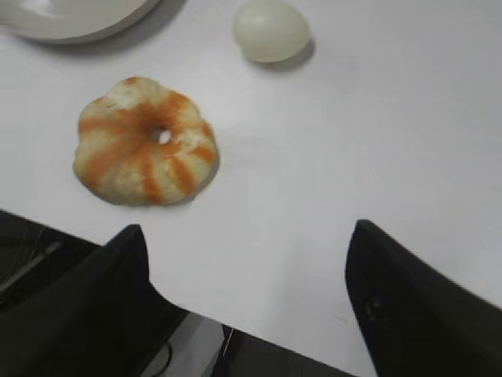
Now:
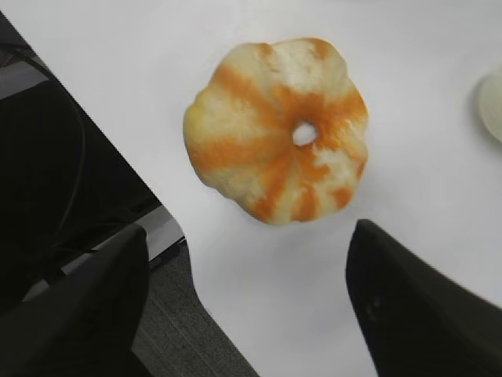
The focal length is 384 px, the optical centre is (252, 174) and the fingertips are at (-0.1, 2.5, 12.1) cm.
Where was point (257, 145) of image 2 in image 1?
[116, 146]
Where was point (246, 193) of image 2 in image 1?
[133, 184]
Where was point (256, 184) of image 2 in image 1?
[134, 173]
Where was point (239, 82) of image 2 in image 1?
[87, 122]
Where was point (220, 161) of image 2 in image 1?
[99, 170]
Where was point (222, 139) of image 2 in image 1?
[92, 156]
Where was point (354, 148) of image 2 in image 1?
[192, 121]
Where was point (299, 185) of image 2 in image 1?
[163, 159]
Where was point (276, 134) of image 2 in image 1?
[127, 135]
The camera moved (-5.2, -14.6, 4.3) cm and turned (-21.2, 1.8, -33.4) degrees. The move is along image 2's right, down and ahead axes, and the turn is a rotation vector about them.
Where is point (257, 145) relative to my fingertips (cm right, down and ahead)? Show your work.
Same point in image 1: (116, 146)
Lens distortion: small
With the camera's turn undone = (116, 146) rotated by (21.2, -1.8, 33.4) degrees = (171, -91)
Disparity in y = -91 - 145 = -236 px
Pixels from centre = -91 - 174 = -265 px
Depth = (focal length · move down - pixels from centre · move ahead) / disparity = (384 · (-14.6) - (-265) · 4.3) / (-236) = (-5606.4 - (-1139.5)) / (-236) = -4466.9 / (-236) = 18.9 cm
Right of the camera = (x - centre x) · depth / focal length = (257 - 252) · 18.9 / 384 = 0.2 cm
Down from the camera = (y - centre y) · depth / focal length = (145 - 174) · 18.9 / 384 = -1.4 cm
From the fingertips = (right, down, depth) - fingertips = (0.2, -1.4, 18.9) - (-0.1, 2.5, 12.1) = (0.3, -3.9, 6.8) cm
Between the fingers? no
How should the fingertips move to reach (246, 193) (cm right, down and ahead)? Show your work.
Same point in image 1: (133, 184)
Lens distortion: small
With the camera's turn undone = (133, 184) rotated by (21.2, -1.8, 33.4) degrees = (167, -37)
Disparity in y = -37 - 193 = -230 px
Pixels from centre = -37 - 174 = -211 px
Depth = (focal length · move down - pixels from centre · move ahead) / disparity = (384 · (-14.6) - (-211) · 4.3) / (-230) = (-5606.4 - (-907.3)) / (-230) = -4699.1 / (-230) = 20.4 cm
Right of the camera = (x - centre x) · depth / focal length = (246 - 252) · 20.4 / 384 = -0.3 cm
Down from the camera = (y - centre y) · depth / focal length = (193 - 174) · 20.4 / 384 = 1.0 cm
From the fingertips = (right, down, depth) - fingertips = (-0.3, 1.0, 20.4) - (-0.1, 2.5, 12.1) = (-0.2, -1.5, 8.3) cm
Between the fingers? no
